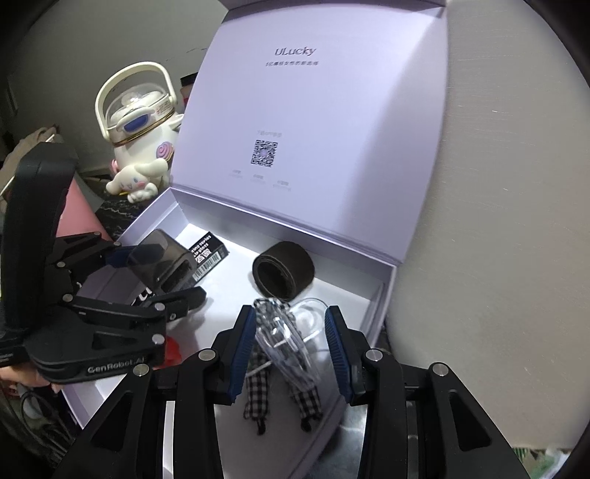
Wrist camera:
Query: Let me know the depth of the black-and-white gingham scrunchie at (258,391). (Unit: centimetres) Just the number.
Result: 13
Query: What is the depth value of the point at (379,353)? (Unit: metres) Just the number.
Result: 0.08
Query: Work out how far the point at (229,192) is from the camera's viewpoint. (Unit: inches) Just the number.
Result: 7
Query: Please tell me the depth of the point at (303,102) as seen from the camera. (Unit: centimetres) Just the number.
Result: 13
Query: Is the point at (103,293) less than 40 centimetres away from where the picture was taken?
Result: yes
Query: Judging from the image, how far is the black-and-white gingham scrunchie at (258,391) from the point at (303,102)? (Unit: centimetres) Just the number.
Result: 20
